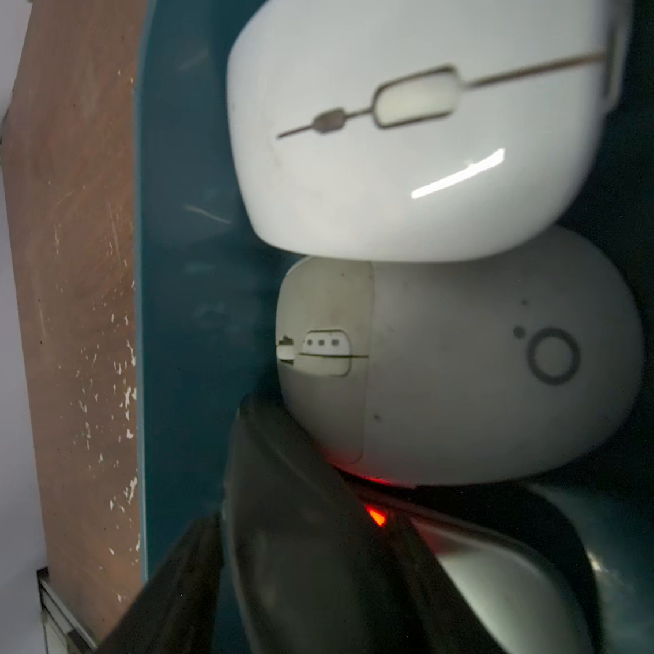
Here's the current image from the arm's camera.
Measured in the wrist cam image, the smooth white mouse at pixel (x=455, y=373)'s vertical distance from the end effector's aim line is 4.0 centimetres up.
For the fingers to line up with the smooth white mouse at pixel (x=455, y=373), the hand should shift 3.4 centimetres to the right.
The smooth white mouse at pixel (x=455, y=373) lies ahead of the gripper tips, along the gripper axis, by 0.9 centimetres.
